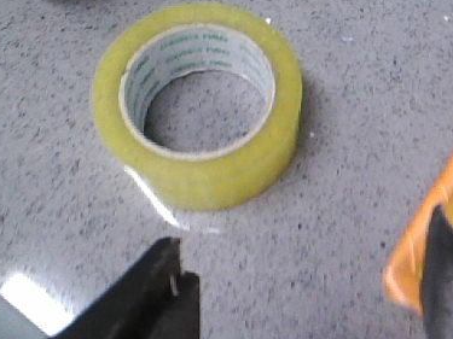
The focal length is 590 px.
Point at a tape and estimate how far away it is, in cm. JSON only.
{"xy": [181, 40], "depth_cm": 33.9}
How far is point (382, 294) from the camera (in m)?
0.319
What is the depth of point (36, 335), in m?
0.307
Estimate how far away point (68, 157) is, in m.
0.348
